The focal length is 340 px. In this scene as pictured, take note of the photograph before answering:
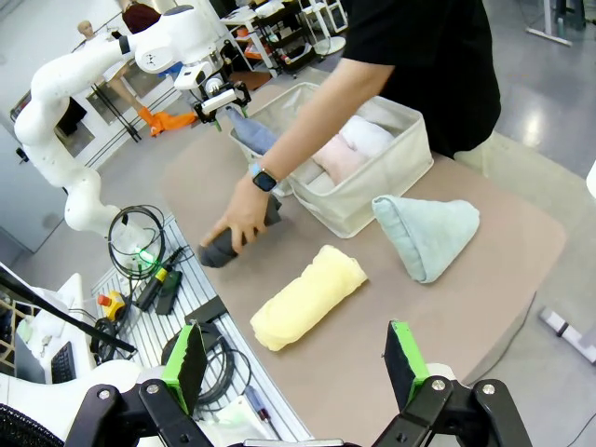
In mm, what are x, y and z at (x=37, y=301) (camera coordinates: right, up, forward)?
(-580, -156, 580)

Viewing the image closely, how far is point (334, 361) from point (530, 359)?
1.03 metres

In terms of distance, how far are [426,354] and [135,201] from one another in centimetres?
303.4

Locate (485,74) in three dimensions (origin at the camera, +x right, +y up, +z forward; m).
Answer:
(0.408, 0.342, 0.604)

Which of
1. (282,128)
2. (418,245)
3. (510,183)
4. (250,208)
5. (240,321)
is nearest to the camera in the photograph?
(418,245)

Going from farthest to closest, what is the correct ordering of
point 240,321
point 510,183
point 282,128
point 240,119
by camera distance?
point 510,183 → point 282,128 → point 240,119 → point 240,321

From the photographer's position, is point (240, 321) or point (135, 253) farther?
point (135, 253)

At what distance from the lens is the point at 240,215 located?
63.9 centimetres

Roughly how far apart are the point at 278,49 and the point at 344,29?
0.94 meters

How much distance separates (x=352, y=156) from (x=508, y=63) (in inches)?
95.41

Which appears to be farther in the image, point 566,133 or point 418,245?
point 566,133

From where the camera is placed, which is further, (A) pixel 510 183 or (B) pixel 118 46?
(A) pixel 510 183

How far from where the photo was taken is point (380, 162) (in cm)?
61.4

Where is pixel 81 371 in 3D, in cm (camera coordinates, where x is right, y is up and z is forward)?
(-73.0, -47.0, 90.2)

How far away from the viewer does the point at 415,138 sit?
629mm

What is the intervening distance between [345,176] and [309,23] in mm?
3048

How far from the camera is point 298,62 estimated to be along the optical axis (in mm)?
3055

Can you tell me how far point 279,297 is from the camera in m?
0.60

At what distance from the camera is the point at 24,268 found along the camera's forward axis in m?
3.59

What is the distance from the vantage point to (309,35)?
3.06 metres

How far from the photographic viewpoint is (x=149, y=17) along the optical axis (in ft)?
7.86

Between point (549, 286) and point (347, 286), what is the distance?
45.87 inches

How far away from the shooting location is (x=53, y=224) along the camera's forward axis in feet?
12.38
